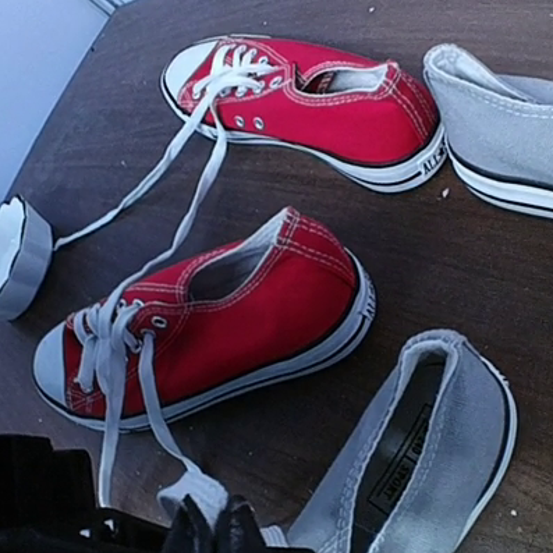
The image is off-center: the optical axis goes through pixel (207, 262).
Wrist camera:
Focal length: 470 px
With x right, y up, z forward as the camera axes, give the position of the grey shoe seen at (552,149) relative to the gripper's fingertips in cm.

(13.2, 9.8, 5.4)

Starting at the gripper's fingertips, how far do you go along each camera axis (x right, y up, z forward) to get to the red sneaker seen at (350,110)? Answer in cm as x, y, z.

(6.7, 12.7, 12.0)

